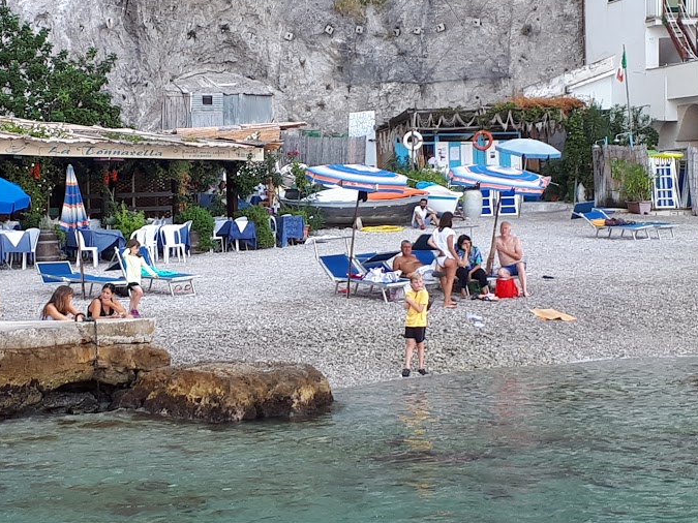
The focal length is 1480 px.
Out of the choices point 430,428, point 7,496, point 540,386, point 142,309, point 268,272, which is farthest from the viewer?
point 268,272

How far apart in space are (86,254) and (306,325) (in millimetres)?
8024

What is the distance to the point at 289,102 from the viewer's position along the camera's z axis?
5203 cm

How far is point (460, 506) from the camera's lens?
10364 millimetres

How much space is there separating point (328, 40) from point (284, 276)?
31.8 meters

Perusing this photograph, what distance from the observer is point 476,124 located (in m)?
43.8

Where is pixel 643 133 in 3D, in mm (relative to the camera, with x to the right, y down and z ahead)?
(8118, -3535, 41611)

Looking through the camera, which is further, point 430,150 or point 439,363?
point 430,150

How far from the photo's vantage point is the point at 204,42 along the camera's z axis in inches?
2026

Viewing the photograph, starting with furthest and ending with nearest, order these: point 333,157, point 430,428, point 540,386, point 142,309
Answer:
1. point 333,157
2. point 142,309
3. point 540,386
4. point 430,428

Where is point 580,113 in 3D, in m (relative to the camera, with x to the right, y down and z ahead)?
(6.41, -4.13, 41.71)

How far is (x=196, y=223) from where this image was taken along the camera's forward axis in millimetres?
28625

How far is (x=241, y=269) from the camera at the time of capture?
79.9ft

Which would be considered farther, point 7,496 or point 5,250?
point 5,250

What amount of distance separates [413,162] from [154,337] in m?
27.0

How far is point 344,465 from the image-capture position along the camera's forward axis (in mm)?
11780

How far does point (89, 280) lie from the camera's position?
17.9 metres

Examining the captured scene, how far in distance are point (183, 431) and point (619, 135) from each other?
2958 centimetres

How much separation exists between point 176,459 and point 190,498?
4.86 feet

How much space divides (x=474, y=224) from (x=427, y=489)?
24.6m

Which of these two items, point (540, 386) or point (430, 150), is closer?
point (540, 386)

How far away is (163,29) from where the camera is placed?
50904 millimetres

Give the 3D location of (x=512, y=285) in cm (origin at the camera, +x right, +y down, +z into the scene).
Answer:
(223, 33, 2050)
